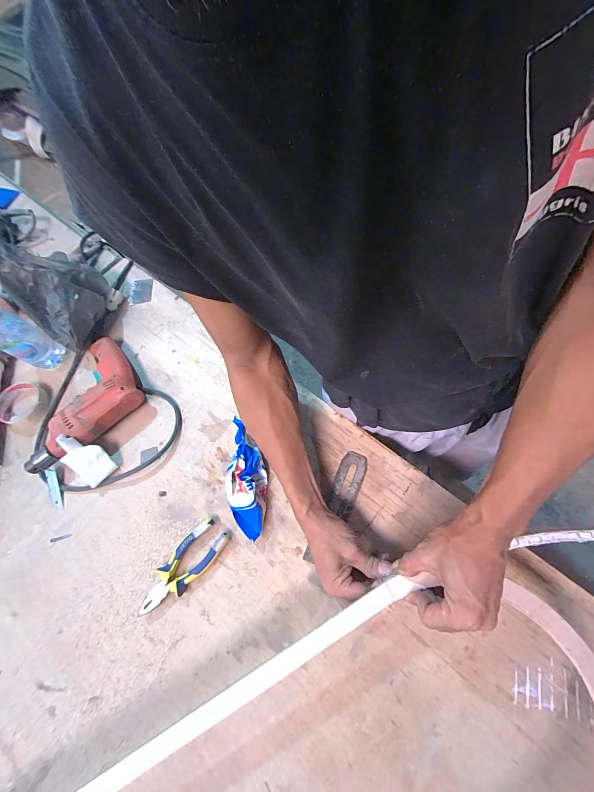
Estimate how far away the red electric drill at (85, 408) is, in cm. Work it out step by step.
Opposite edges: (109, 337), (33, 474)
Actual span parallel to the image plane: about 28.8 cm
Apparent span = sqrt((109 - 33)^2 + (474 - 337)^2) = 157 px
Focal length: about 300 px
Distance from the camera = focal length * actual span / apparent span = 300 * 28.8 / 157 = 55.0 cm
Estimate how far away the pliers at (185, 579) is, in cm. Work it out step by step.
Opposite edges: (224, 531), (147, 614)
Actual span parallel to the image plane: about 17.3 cm
Apparent span = sqrt((224 - 147)^2 + (614 - 531)^2) = 113 px
Distance from the camera = focal length * actual span / apparent span = 300 * 17.3 / 113 = 45.9 cm
